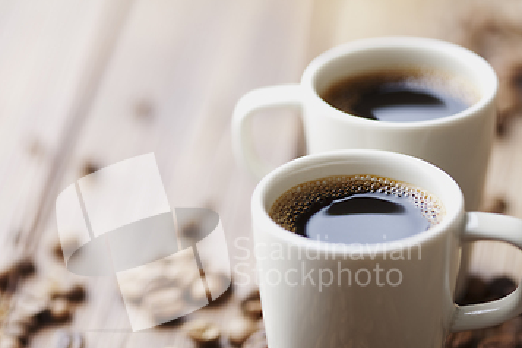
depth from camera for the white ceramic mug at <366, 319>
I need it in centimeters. The depth is 32.9 centimeters.
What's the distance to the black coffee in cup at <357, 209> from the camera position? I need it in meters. It's roughly 0.354 meters from the lens.
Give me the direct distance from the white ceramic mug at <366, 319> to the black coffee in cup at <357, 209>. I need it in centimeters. approx 4.1 centimeters
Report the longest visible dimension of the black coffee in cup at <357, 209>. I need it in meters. Estimated 0.054 meters.
